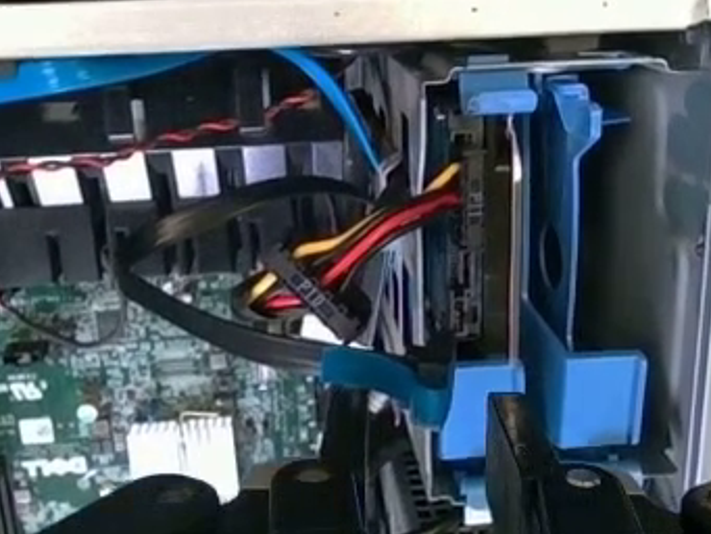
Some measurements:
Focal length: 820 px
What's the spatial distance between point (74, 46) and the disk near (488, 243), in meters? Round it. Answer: ~0.11m
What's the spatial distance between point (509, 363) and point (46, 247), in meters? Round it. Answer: ~0.14m
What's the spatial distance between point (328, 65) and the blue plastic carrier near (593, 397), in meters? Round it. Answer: ~0.11m
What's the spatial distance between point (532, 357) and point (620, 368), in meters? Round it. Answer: ~0.03m
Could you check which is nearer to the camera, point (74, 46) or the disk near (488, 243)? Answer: Point (74, 46)
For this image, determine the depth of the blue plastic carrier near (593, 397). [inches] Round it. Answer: ~9in
